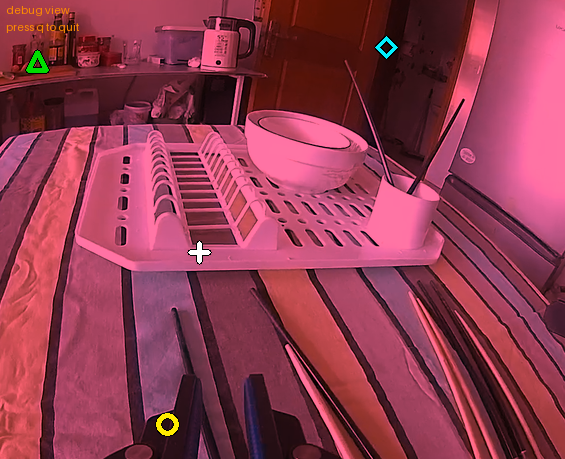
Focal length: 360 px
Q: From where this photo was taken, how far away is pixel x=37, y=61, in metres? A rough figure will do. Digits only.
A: 1.15
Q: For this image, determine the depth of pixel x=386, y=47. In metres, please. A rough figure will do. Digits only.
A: 3.00
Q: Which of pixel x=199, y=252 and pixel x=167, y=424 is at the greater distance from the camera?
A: pixel x=199, y=252
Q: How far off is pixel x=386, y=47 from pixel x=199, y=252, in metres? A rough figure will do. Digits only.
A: 3.44
